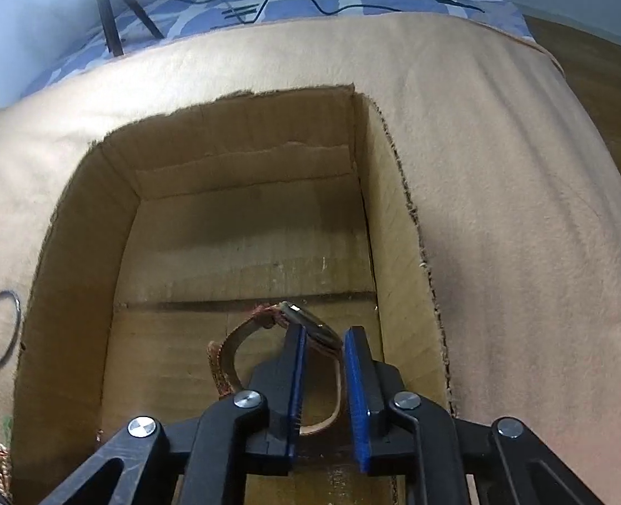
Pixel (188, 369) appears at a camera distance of 16.1 cm.
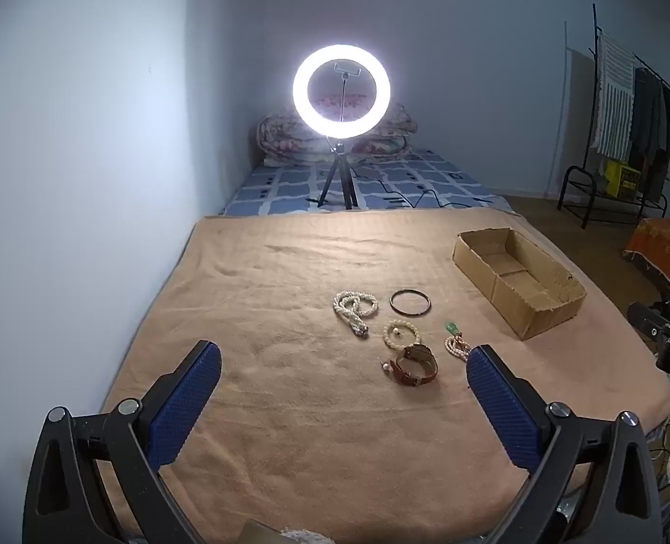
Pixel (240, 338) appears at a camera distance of 43.3 cm.
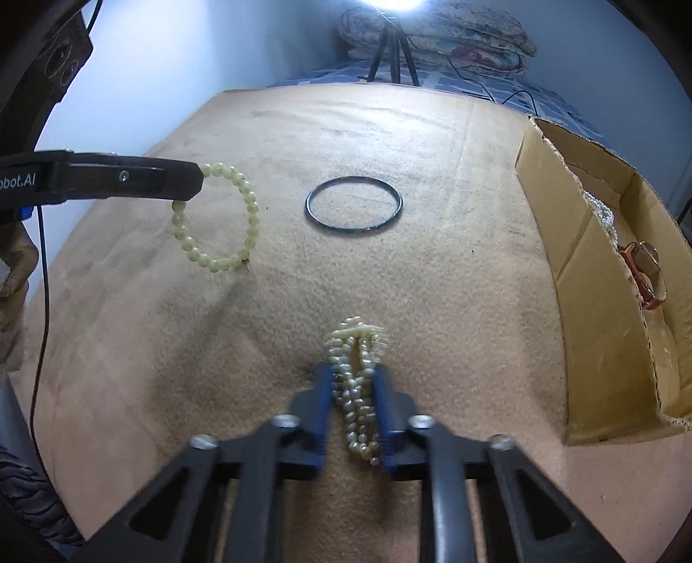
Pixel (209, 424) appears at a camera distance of 11.3 cm.
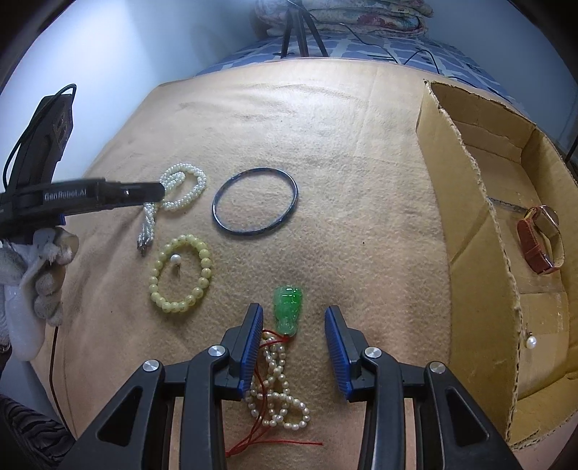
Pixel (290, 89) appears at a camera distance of 26.1 cm.
